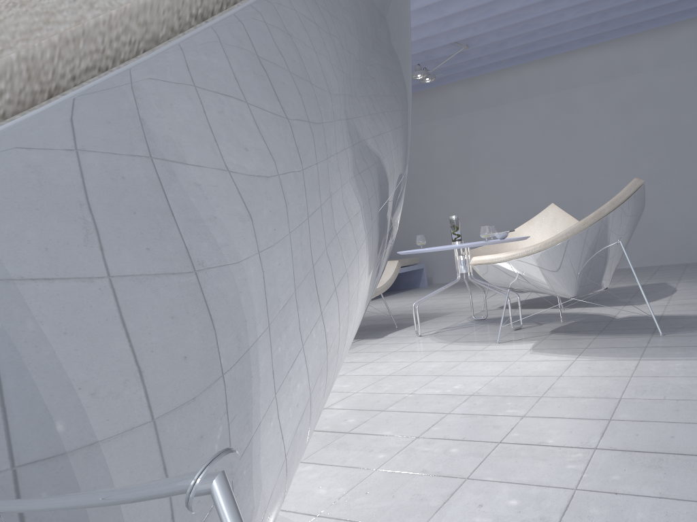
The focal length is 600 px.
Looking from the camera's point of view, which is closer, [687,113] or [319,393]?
[319,393]

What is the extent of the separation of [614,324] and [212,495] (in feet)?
11.0

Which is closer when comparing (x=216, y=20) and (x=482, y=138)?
(x=216, y=20)

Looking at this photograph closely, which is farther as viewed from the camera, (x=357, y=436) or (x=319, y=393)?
(x=357, y=436)

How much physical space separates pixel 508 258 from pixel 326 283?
2688 millimetres

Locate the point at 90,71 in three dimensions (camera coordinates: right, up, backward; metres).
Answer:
(-0.08, 0.06, -0.18)

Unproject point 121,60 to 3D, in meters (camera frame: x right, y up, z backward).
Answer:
(-0.07, 0.06, -0.19)

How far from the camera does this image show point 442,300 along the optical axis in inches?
228

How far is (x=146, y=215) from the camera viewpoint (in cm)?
21

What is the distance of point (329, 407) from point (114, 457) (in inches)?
82.1

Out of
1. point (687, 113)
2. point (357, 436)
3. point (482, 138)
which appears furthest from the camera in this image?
point (482, 138)

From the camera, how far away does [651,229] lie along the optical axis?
6.69 meters

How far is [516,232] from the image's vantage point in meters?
4.85

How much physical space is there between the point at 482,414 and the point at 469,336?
1.59 metres

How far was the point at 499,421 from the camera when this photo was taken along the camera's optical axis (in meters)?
1.86

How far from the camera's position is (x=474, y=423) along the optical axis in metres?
1.87

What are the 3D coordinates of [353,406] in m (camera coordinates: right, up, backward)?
(0.02, -0.54, -2.25)

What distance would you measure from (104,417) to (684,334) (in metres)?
3.09

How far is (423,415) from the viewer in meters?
2.02

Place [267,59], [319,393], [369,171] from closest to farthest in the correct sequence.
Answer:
[267,59] < [369,171] < [319,393]

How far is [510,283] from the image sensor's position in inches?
122

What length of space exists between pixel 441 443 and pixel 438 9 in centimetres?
434

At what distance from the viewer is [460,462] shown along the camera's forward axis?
1563 mm
